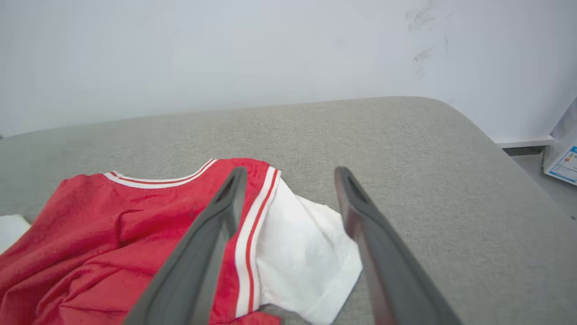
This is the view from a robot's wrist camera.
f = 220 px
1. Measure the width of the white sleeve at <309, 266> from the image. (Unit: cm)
9.1 centimetres
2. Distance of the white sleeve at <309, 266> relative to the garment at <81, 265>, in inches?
8.1 inches
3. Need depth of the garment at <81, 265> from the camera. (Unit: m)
0.188 metres
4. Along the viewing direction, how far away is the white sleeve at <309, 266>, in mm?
184 millimetres
